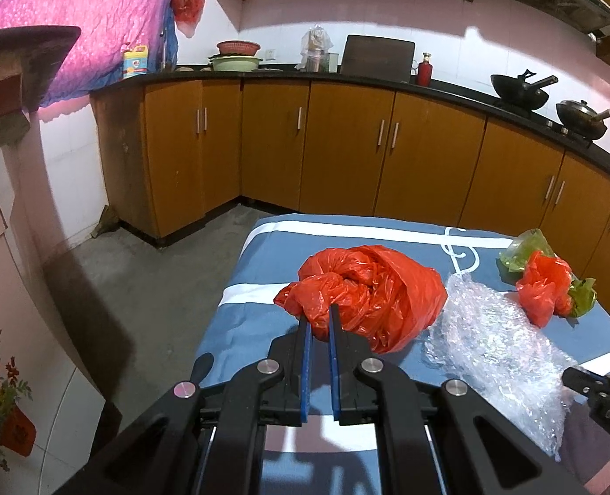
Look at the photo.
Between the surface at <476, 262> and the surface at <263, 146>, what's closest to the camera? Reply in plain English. Closer: the surface at <476, 262>
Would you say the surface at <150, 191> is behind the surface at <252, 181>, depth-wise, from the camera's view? no
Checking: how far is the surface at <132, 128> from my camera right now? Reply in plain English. The camera is 86.3 cm from the surface at <132, 128>.
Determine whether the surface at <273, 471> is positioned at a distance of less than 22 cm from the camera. yes
